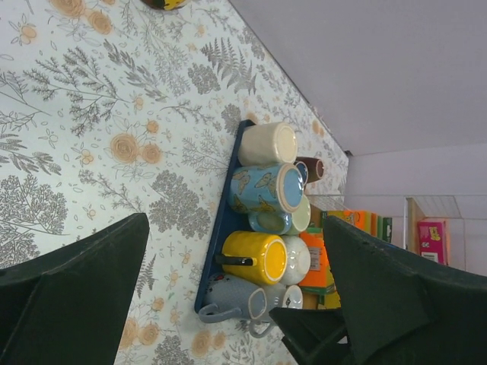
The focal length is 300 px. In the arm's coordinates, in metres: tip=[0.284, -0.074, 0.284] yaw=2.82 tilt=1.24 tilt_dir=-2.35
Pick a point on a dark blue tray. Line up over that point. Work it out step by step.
Dark blue tray: at (229, 222)
Where the gripper would land: (40, 222)
Gap right in the picture ≈ 0.298 m
Gap up in the picture ≈ 0.004 m
Picture right, in the arm's axes = (cos(yaw), sin(yaw)) = (cos(2.82), sin(2.82)) = (-0.949, 0.316)
Picture up, in the arm's axes = (-sin(yaw), cos(yaw)) = (-0.316, -0.949)
Move = gap right × picture right + gap up × picture up = 0.298 × (-0.949, 0.316) + 0.004 × (-0.316, -0.949) = (-0.284, 0.090) m
New position = tip + move = (0.284, -0.074) + (-0.284, 0.090) = (0.000, 0.016) m
Length of the move = √((-0.284)² + 0.090²) = 0.298 m
Lined up already (within 0.02 m)? 0.298 ≥ 0.02, so no
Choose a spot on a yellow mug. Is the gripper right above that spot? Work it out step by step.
Yellow mug: at (254, 256)
Where the gripper would land: (40, 222)
Gap right in the picture ≈ 0.280 m
Gap up in the picture ≈ -0.050 m
Picture right, in the arm's axes = (cos(yaw), sin(yaw)) = (cos(2.82), sin(2.82)) = (-0.949, 0.316)
Picture up, in the arm's axes = (-sin(yaw), cos(yaw)) = (-0.316, -0.949)
Move = gap right × picture right + gap up × picture up = 0.280 × (-0.949, 0.316) + (-0.050) × (-0.316, -0.949) = (-0.250, 0.136) m
New position = tip + move = (0.284, -0.074) + (-0.250, 0.136) = (0.034, 0.062) m
Length of the move = √((-0.250)² + 0.136²) = 0.285 m
Lined up (within 0.02 m)? 0.285 ≥ 0.02, so no
